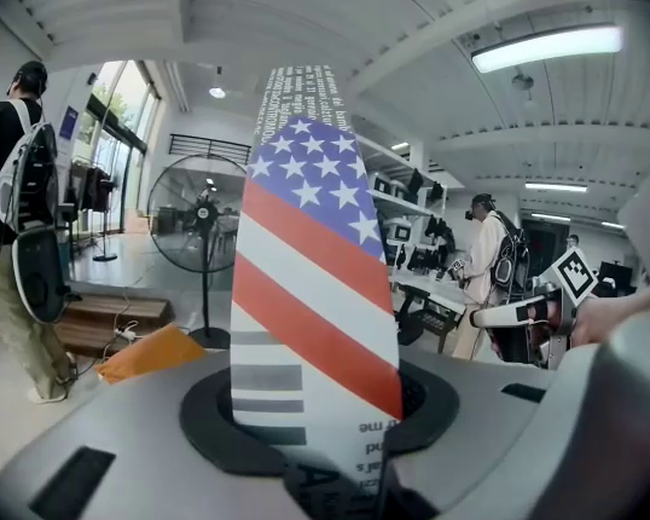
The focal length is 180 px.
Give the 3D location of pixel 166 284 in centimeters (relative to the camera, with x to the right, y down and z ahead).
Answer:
(-163.0, 28.0, 151.5)

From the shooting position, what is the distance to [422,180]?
1.690m

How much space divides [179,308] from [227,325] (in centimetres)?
52.9

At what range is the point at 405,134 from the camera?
87.81 inches

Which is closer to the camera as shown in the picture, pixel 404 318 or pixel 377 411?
pixel 377 411

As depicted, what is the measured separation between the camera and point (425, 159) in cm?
242.1

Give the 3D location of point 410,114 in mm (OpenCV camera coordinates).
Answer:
(1245, -2067, 2039)

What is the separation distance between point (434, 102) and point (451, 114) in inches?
13.54

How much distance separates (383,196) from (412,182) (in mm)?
461

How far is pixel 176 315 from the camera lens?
1504mm

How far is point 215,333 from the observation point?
1.404 meters

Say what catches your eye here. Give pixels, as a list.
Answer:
- book [313,289]

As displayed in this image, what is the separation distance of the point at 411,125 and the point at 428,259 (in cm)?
201.4

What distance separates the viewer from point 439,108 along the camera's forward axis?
5.734ft

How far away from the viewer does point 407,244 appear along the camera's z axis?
191.1 centimetres

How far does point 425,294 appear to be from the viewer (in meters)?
1.268
